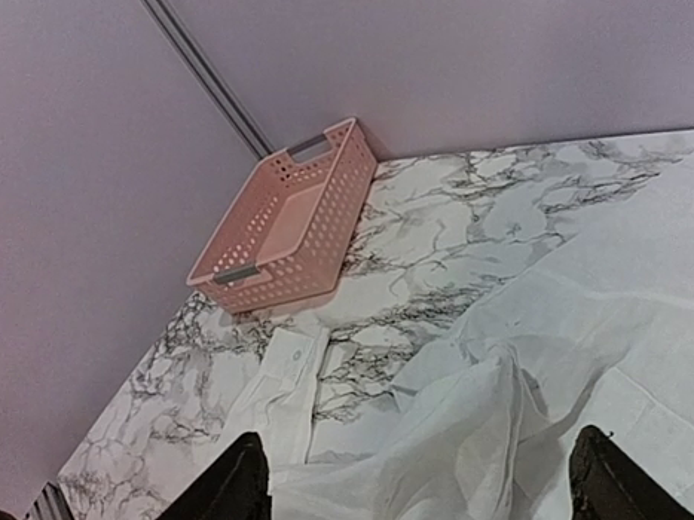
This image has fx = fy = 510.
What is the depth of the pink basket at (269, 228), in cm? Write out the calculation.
Real size ~ 31.5 cm
Opposite edges: (243, 311), (355, 123)
Apparent size = sqrt((355 - 243)**2 + (311 - 123)**2) = 219 px
Distance = focal length * real size / apparent size = 510 * 31.5 / 219 = 73.4 cm
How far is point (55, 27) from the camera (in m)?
0.65
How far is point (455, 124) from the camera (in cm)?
66.9
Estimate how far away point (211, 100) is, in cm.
88.3
